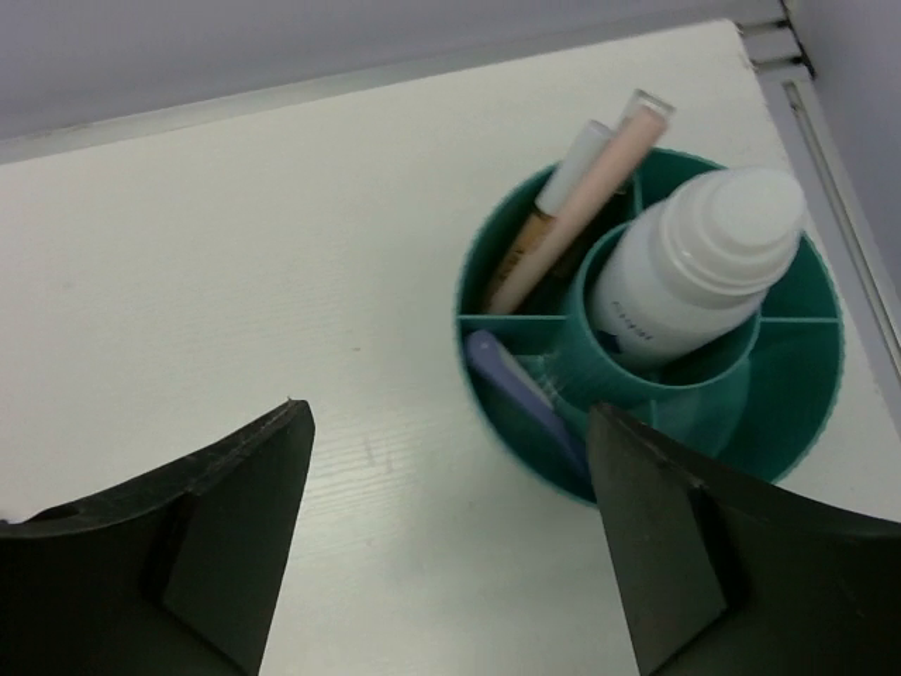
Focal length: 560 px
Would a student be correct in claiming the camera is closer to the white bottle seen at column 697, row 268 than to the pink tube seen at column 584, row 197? yes
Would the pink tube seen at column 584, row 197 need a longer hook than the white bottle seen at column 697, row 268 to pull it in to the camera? yes
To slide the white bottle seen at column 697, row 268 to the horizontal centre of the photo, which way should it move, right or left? left
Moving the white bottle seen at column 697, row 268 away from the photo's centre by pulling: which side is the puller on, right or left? right
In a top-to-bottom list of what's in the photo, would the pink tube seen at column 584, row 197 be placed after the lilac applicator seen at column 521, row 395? no
